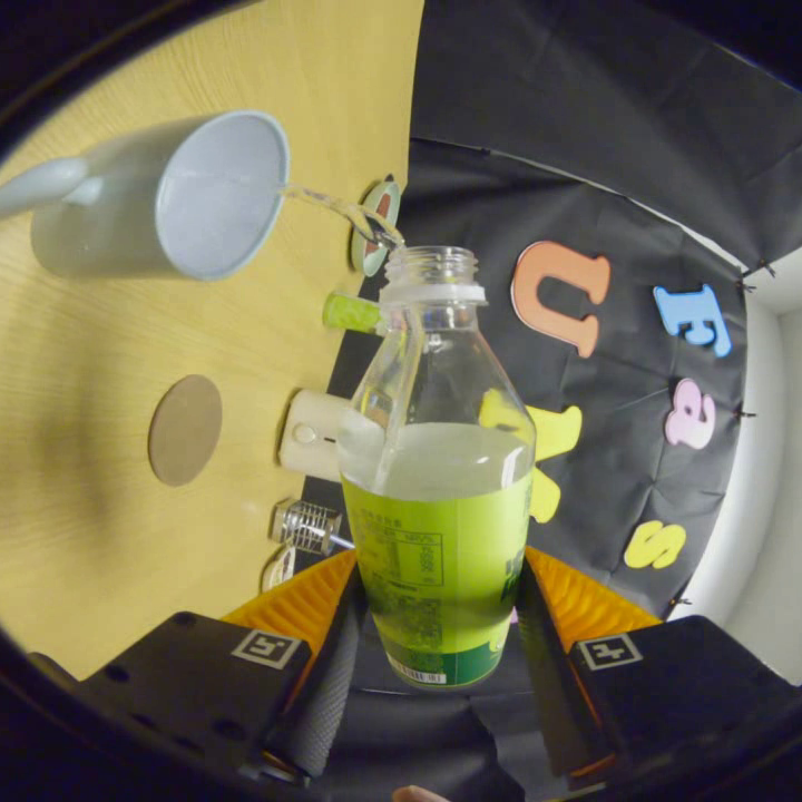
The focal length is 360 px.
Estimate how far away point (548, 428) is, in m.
0.889
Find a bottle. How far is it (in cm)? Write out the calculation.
Position in the image: (439, 430)
Opposite edges: (340, 467), (531, 467)
Size in the image = 531 − 340 = 191 px
Physical size ≈ 5.4 cm
Distance = focal length × physical size / size in the image = 360 × 5.4 / 191 = 10.2 cm
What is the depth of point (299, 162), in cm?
28.7
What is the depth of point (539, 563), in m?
0.119
